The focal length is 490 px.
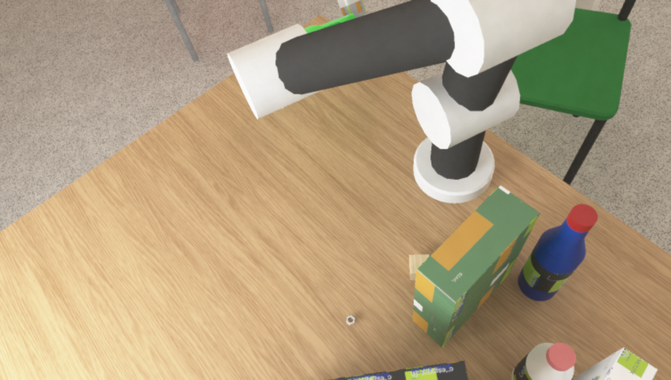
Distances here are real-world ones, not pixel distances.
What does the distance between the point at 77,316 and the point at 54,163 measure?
1.473 metres

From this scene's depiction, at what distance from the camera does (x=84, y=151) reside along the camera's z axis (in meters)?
2.073

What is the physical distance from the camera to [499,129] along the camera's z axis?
1.888 metres

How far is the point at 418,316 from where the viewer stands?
72.1 cm

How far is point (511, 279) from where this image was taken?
78.1 cm

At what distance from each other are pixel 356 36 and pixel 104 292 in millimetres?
618

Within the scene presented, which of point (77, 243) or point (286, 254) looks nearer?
point (286, 254)

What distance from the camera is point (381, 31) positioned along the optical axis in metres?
0.601

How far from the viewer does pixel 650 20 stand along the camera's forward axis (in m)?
2.088

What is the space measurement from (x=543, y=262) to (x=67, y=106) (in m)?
2.229

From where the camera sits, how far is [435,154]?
0.824m

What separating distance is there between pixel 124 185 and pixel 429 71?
1.474 metres

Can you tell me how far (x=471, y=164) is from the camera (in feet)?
2.682

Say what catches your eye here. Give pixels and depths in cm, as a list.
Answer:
- box (471,264): 57.6 cm
- bottle (557,255): 63.3 cm

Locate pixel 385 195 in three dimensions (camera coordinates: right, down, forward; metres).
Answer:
(0.092, 0.011, 0.886)

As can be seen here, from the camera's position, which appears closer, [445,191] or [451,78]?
[451,78]

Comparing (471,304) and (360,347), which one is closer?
(471,304)

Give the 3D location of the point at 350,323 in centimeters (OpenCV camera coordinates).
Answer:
(2.4, 21.1, 76.7)
